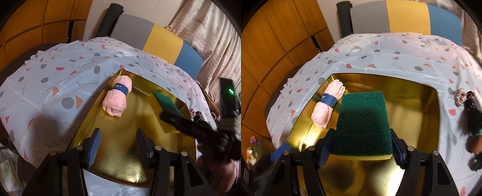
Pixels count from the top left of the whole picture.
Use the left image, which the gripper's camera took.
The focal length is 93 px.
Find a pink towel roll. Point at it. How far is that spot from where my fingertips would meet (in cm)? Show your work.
Where the fingertips would meet: pixel (118, 129), depth: about 13.1 cm
Pink towel roll: pixel (117, 98), depth: about 20.6 cm
Forward = object depth - fingertip depth = 20.6 - 13.1 = 7.5 cm
Right of the fingertips: about -0.1 cm
Down from the fingertips: about -5.0 cm
Total distance = sqrt(forward^2 + right^2 + down^2) = sqrt(7.5^2 + (-0.1)^2 + (-5.0)^2) = 9.0 cm
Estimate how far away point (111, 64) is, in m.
0.35
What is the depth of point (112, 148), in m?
0.17
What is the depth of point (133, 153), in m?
0.17
